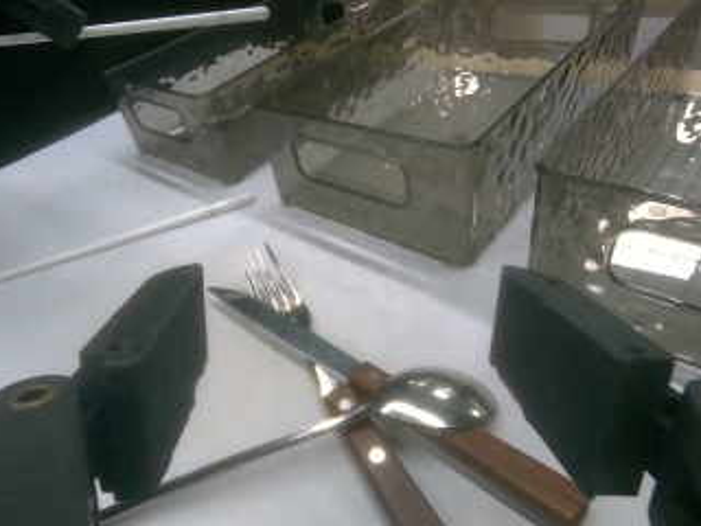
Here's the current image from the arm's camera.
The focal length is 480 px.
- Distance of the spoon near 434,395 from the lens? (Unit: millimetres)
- 198 millimetres
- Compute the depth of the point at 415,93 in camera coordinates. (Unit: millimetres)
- 439 millimetres
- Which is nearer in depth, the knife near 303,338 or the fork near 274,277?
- the knife
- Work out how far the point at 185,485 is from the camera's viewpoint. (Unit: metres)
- 0.183 metres
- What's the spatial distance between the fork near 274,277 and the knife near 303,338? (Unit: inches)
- 2.4 inches
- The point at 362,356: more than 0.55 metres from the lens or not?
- no
